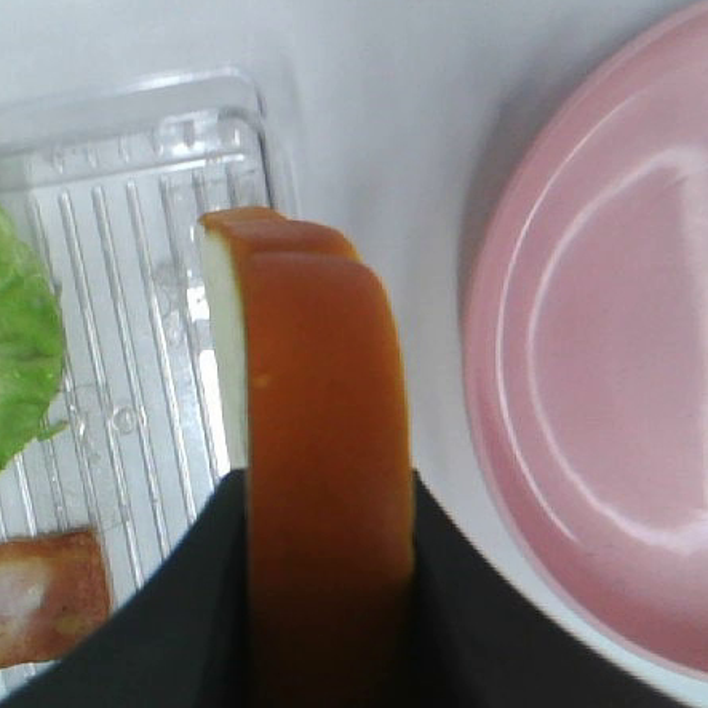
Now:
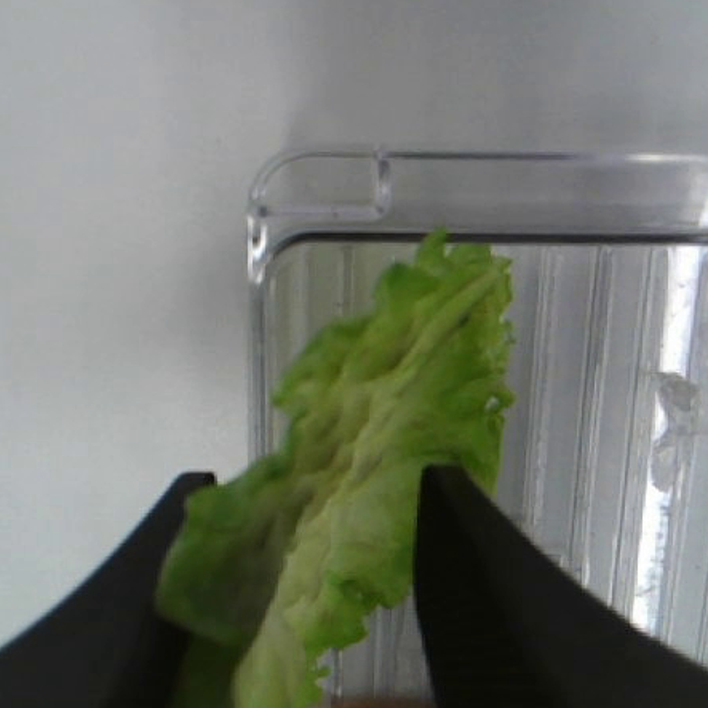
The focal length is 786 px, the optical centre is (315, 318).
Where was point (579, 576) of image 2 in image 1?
[146, 418]
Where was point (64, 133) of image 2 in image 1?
out of view
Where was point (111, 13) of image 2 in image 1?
out of view
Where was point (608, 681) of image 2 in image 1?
on the gripper
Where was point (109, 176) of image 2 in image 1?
out of view
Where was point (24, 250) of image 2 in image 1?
out of view
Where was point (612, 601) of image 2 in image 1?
[174, 433]
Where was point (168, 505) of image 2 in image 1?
on the gripper
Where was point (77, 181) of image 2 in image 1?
out of view
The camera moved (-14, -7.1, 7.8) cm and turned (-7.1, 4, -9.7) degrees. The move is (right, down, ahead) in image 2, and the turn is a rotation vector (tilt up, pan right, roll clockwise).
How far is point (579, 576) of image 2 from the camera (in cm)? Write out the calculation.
Same point in image 1: (146, 418)
Lens distortion: small
With the camera's turn undone = (146, 418) rotated by (7.1, -4, 9.7) degrees = (83, 287)
Parallax in x = 83 - 579 = -496 px
Pixels from centre = 83 - 315 = -232 px
Depth = (focal length * move right - pixels from centre * move ahead) / parallax = (786 * (-14) - (-232) * 7.8) / (-496) = (-11004 - (-1809.6)) / (-496) = -9194.4 / (-496) = 18.5 cm
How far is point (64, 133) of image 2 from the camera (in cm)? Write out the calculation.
Same point in image 1: out of view, so can't triangulate
Depth: about 16.1 cm
